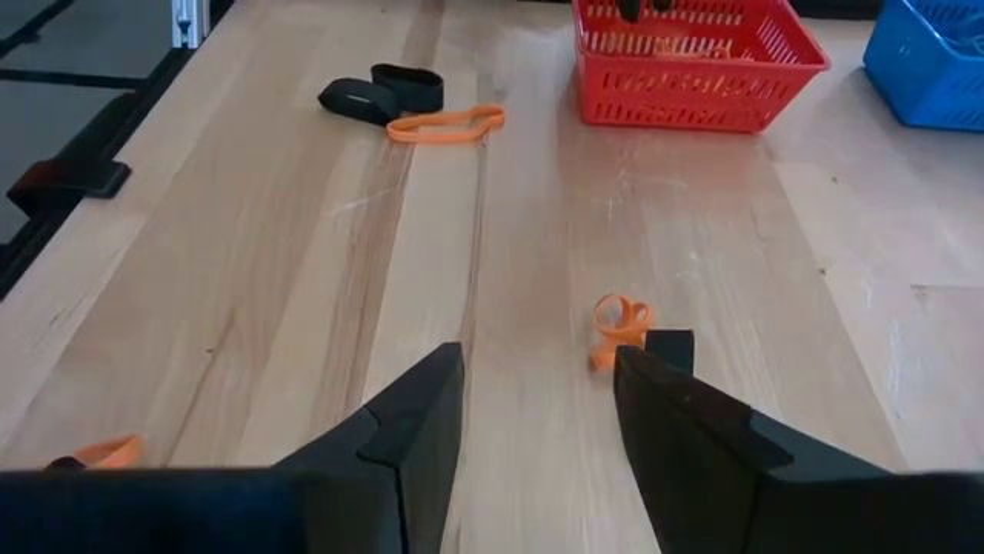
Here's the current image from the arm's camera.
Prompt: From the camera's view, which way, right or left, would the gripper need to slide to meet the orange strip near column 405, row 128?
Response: Left

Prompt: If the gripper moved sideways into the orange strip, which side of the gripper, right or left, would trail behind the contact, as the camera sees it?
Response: Right

